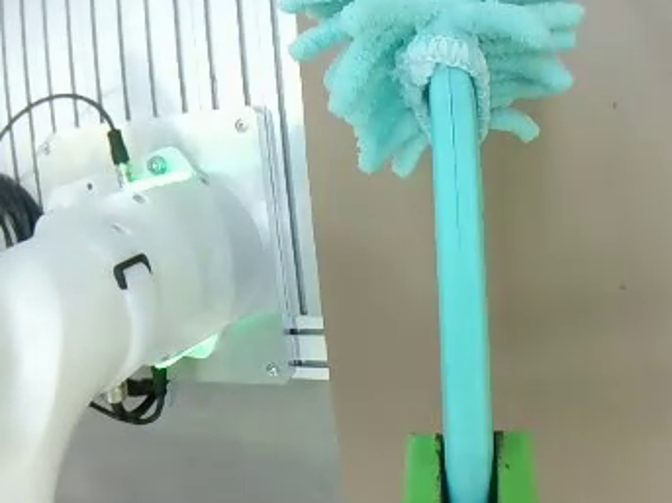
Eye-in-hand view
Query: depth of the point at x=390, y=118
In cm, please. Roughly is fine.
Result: 17 cm
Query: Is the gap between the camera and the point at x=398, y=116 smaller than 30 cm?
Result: yep
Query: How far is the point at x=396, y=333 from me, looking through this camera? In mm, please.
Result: 443 mm
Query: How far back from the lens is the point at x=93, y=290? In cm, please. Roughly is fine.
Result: 37 cm
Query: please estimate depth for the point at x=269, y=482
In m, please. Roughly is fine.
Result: 1.47 m
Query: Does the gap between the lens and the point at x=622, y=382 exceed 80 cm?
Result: nope
